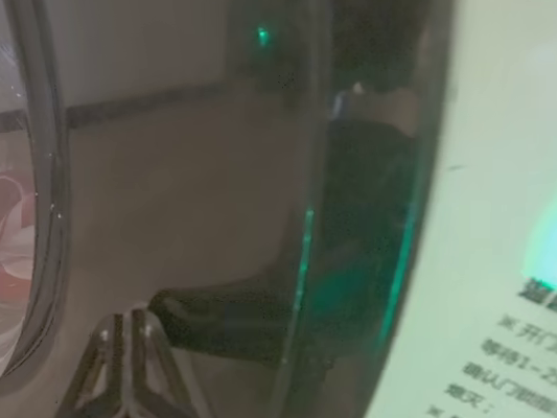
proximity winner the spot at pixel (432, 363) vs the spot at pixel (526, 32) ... spot at pixel (526, 32)
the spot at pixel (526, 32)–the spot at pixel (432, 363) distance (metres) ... 0.06
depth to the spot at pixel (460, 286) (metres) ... 0.11
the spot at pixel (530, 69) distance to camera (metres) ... 0.09
